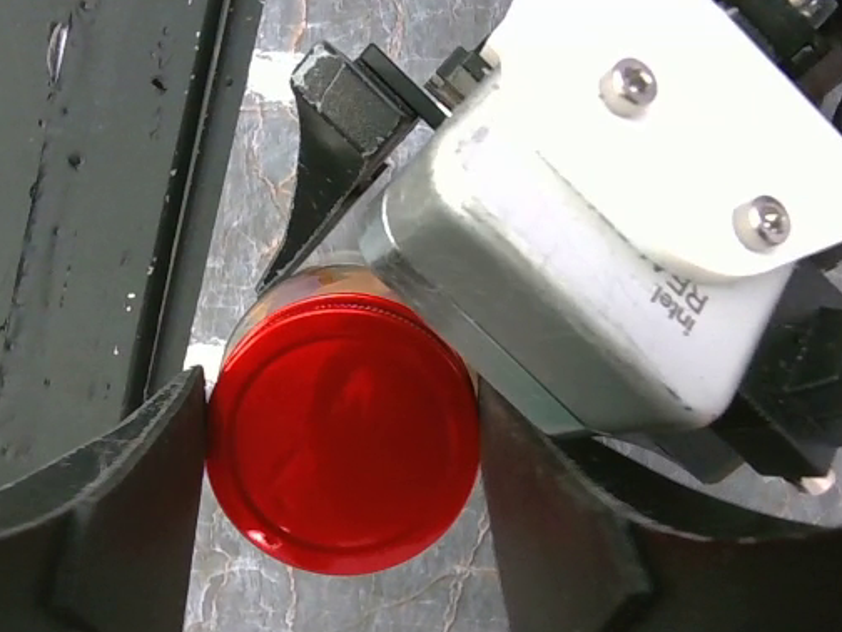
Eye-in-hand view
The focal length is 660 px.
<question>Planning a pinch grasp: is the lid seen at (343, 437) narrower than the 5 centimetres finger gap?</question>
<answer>no</answer>
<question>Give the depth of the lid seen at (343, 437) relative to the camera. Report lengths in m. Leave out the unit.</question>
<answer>0.144</answer>
